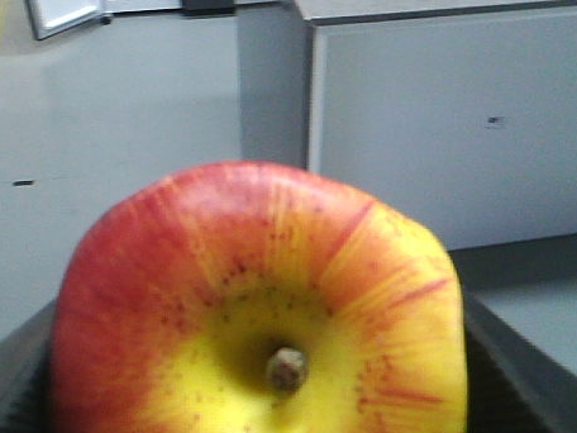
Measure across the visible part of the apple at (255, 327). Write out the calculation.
Physical size: about 6.1 cm
Edges: (53, 327), (462, 327)
Size in pixels = 462 - 53 = 409 px
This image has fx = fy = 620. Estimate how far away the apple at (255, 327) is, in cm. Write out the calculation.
Depth = focal length * physical size / size in pixels = 620 * 6.1 / 409 = 9.2 cm
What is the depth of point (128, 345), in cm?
9.0
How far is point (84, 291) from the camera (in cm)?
9.4
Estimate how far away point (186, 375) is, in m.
0.090
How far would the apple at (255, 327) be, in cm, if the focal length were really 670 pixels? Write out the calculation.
Depth = focal length * physical size / size in pixels = 670 * 6.1 / 409 = 10.0 cm
